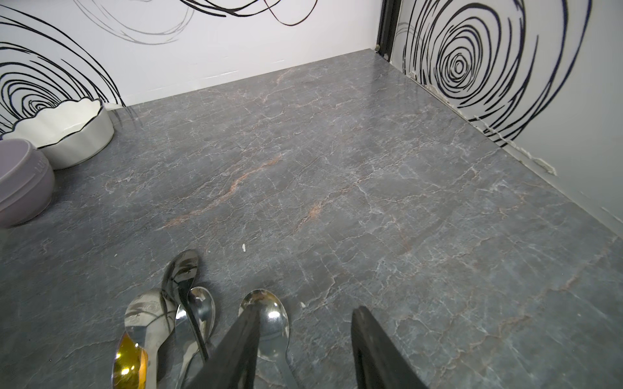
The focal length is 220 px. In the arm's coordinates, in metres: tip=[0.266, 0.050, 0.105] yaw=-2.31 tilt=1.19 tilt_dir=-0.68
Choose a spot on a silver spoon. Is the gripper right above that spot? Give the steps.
Silver spoon: at (200, 299)
Where the gripper would land: (323, 352)
Error right in the image: about -0.105 m
Error up in the image: about 0.035 m
Image right, in the arm's axes = (cos(yaw), sin(yaw)) = (cos(-2.31), sin(-2.31)) = (-0.674, -0.739)
Image up, in the arm's axes = (-sin(yaw), cos(yaw)) = (0.739, -0.674)
Move = error right * image right + error up * image up = -0.105 * (-0.674, -0.739) + 0.035 * (0.739, -0.674) = (0.097, 0.054) m
New position = tip + move = (0.266, 0.050) + (0.097, 0.054) = (0.363, 0.104) m
Length of the move = sqrt(0.097^2 + 0.054^2) = 0.111 m
Lined up (within 0.02 m)? 0.111 >= 0.02, so no
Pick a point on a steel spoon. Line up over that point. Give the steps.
Steel spoon: at (180, 273)
Where the gripper would land: (323, 352)
Error right in the image: about -0.135 m
Error up in the image: about 0.059 m
Image right, in the arm's axes = (cos(yaw), sin(yaw)) = (cos(-2.31), sin(-2.31)) = (-0.674, -0.739)
Image up, in the arm's axes = (-sin(yaw), cos(yaw)) = (0.739, -0.674)
Move = error right * image right + error up * image up = -0.135 * (-0.674, -0.739) + 0.059 * (0.739, -0.674) = (0.135, 0.060) m
New position = tip + move = (0.266, 0.050) + (0.135, 0.060) = (0.401, 0.110) m
Length of the move = sqrt(0.135^2 + 0.060^2) = 0.148 m
Lined up already (within 0.02 m)? 0.148 >= 0.02, so no
